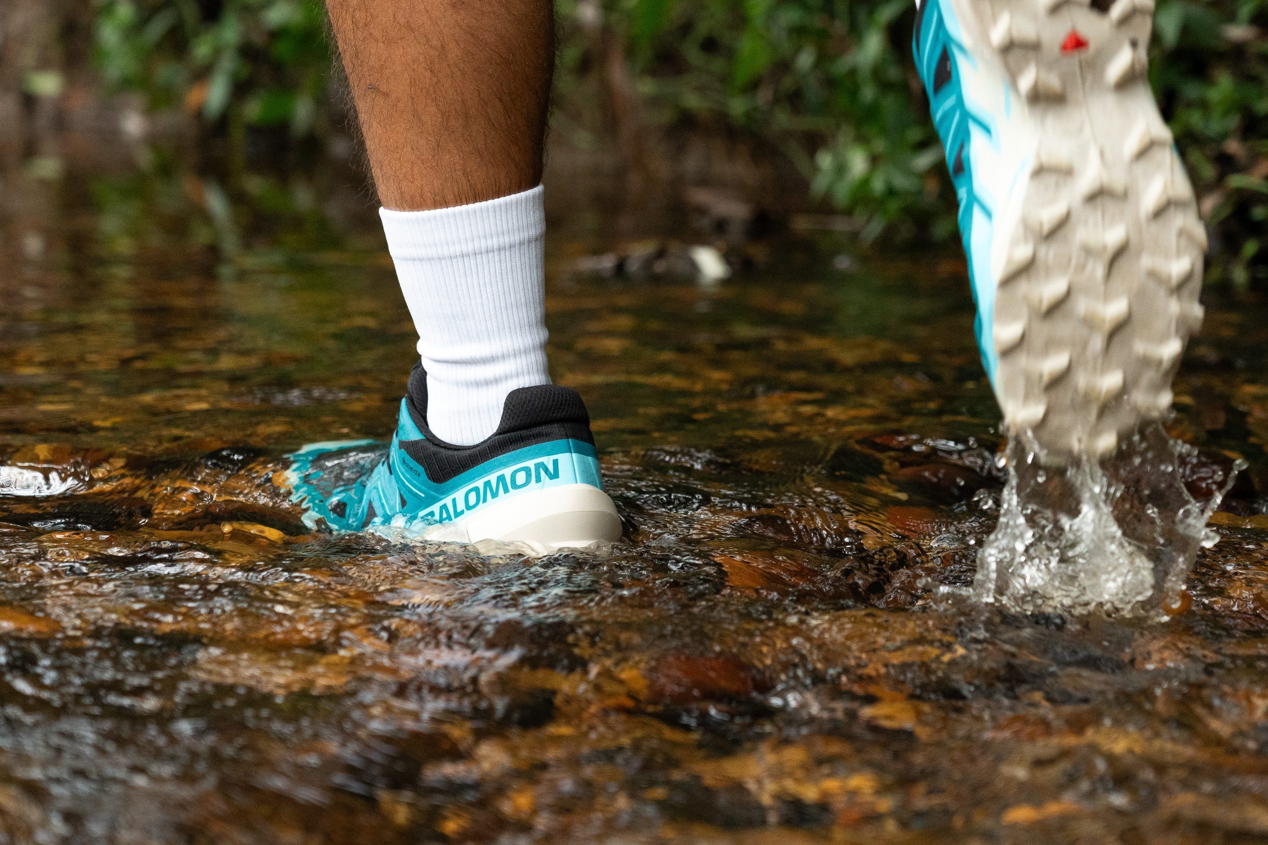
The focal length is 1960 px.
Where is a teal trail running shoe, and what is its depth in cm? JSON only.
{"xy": [469, 478], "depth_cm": 115.1}
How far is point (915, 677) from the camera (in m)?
0.955
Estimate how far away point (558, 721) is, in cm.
91.5
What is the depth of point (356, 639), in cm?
98.6
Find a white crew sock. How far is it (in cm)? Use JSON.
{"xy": [473, 307], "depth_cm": 117.3}
